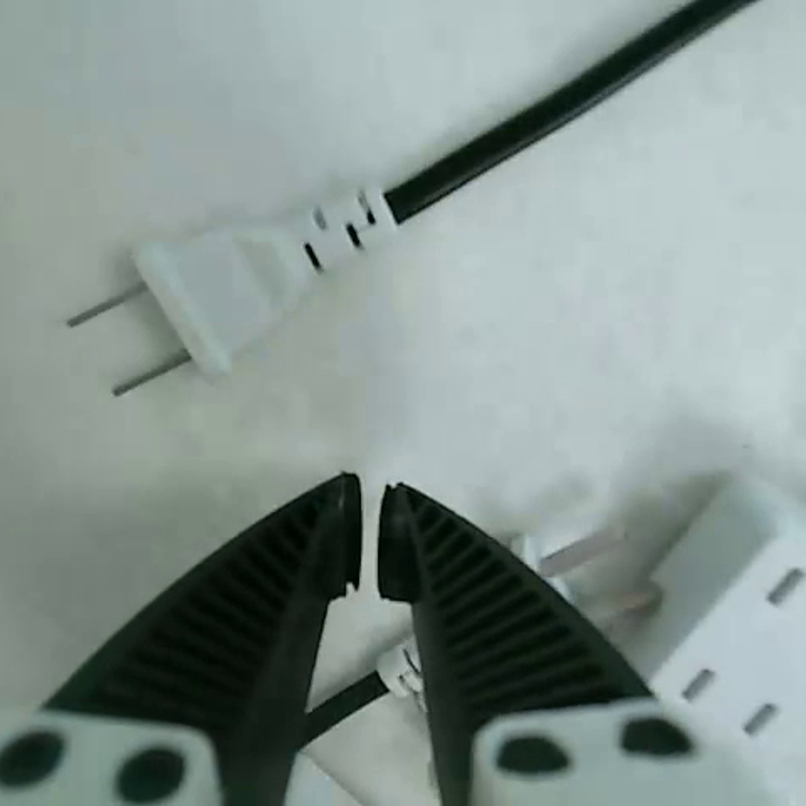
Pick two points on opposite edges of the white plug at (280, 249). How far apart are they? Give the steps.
Real size ~ 4.4 cm
Edges: (168, 318), (377, 190)
Apparent size = sqrt((377 - 168)**2 + (318 - 190)**2) = 245 px
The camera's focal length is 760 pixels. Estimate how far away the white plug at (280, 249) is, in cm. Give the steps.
Distance = focal length * real size / apparent size = 760 * 4.4 / 245 = 13.6 cm
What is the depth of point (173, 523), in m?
0.151
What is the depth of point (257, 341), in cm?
13.7
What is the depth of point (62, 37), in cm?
12.4
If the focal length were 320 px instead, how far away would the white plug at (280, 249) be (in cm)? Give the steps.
Distance = focal length * real size / apparent size = 320 * 4.4 / 245 = 5.7 cm
